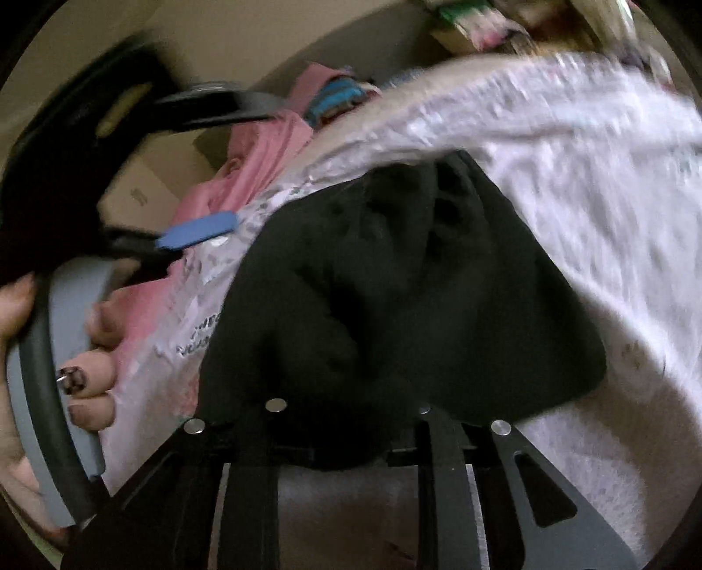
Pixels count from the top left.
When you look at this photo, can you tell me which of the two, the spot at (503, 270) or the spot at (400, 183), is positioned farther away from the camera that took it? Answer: The spot at (400, 183).
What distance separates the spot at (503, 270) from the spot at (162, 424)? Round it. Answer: About 0.37 m.
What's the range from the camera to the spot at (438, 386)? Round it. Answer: About 0.10 m.
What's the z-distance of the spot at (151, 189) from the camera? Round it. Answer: About 2.07 m.
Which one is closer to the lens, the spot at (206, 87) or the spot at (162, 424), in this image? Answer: The spot at (206, 87).
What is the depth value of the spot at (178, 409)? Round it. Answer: About 0.24 m.
